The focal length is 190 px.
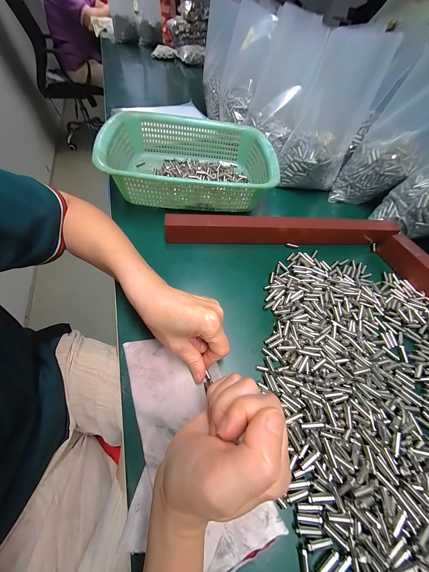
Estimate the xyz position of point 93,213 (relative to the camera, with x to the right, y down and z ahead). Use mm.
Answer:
(-168, -101, 261)

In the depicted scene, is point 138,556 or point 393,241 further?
point 393,241

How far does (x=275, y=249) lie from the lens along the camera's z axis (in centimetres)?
32.5

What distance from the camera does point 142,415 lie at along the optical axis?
0.591ft

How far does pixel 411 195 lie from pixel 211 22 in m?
0.665

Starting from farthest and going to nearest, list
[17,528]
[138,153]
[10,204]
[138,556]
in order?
[138,153] > [17,528] > [10,204] > [138,556]

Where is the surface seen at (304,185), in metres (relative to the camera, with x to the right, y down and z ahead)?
(0.197, -0.221, 0.411)

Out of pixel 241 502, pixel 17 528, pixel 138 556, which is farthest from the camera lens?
pixel 17 528

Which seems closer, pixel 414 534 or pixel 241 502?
pixel 241 502

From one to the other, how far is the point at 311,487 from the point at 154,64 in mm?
1548

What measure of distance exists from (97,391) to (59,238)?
0.812ft

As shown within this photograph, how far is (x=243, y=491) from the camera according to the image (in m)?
0.085

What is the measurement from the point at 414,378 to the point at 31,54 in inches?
96.00

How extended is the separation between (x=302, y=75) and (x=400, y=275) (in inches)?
16.38

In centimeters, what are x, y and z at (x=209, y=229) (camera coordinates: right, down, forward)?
(-0.8, -8.8, 28.8)

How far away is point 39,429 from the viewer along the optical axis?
24.6 cm

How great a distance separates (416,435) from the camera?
18.7cm

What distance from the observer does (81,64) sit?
4.593ft

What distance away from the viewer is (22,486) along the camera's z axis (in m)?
0.225

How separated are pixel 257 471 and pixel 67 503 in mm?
335

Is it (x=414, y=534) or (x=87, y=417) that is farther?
(x=87, y=417)

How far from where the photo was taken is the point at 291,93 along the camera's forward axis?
375 mm

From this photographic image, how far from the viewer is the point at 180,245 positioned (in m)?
0.310
